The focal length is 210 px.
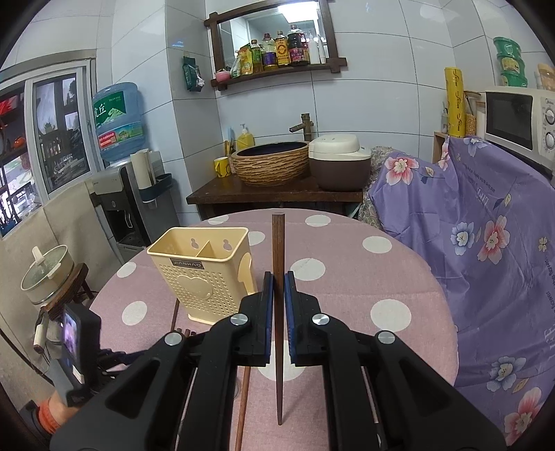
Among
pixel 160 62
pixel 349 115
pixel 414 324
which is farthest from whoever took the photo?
pixel 349 115

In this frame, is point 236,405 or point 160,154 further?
point 160,154

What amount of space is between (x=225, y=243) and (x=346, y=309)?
220 mm

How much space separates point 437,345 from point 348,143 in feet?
2.116

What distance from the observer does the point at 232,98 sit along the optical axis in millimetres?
1103

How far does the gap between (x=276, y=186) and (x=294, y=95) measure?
1.875ft

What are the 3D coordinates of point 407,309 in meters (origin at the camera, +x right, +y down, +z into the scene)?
(0.214, 0.143, 0.288)

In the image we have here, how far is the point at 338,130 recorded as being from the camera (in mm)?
1062

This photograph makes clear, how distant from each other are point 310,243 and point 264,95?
96.9 centimetres

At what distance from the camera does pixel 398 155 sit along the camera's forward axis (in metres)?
0.702

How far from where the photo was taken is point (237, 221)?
2.149 feet

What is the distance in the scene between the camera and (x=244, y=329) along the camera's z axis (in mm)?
72

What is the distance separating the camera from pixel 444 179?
2.056 feet

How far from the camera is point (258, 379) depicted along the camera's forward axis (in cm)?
23.2

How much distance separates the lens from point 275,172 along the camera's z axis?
2.750ft

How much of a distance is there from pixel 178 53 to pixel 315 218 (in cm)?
105.6

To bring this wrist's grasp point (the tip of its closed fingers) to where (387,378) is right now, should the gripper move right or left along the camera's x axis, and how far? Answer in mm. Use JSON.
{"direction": "right", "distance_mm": 31}

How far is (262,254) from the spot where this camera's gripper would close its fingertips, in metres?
0.360

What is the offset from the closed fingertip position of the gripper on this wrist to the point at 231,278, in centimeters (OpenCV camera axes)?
(-5.7, 2.9, 11.6)

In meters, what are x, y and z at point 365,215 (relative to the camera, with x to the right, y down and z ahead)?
(0.327, -0.031, 0.752)

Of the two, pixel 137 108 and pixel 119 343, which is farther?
pixel 137 108

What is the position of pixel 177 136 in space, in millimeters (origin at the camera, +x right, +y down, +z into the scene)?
(-484, -420, 881)

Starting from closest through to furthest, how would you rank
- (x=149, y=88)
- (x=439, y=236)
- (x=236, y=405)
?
(x=236, y=405)
(x=439, y=236)
(x=149, y=88)

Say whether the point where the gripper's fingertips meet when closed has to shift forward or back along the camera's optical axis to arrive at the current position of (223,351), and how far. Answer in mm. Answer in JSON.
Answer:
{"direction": "back", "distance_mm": 72}

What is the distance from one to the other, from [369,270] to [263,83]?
112.3 centimetres

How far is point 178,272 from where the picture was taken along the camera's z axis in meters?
0.264

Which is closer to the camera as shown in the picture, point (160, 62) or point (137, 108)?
point (160, 62)
